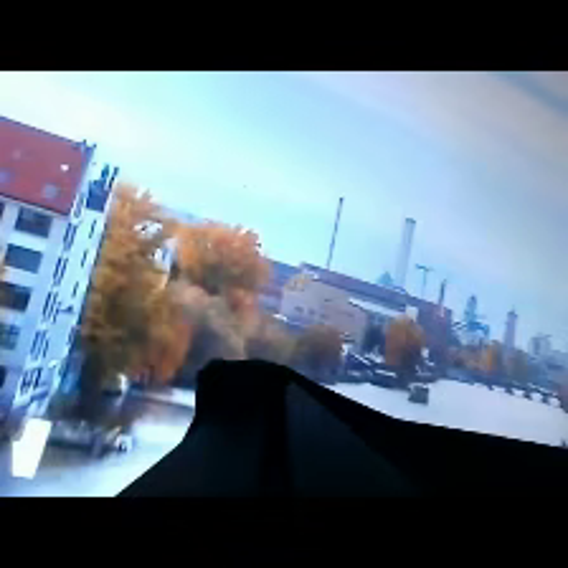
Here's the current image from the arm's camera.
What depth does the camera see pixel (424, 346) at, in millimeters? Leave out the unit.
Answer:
450
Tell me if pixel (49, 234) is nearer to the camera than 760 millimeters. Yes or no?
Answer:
Yes
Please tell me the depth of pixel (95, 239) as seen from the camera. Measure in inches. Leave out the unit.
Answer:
14
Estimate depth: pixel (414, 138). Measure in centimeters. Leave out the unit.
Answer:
46
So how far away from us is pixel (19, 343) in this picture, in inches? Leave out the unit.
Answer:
14
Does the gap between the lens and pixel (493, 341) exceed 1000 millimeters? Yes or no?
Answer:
No
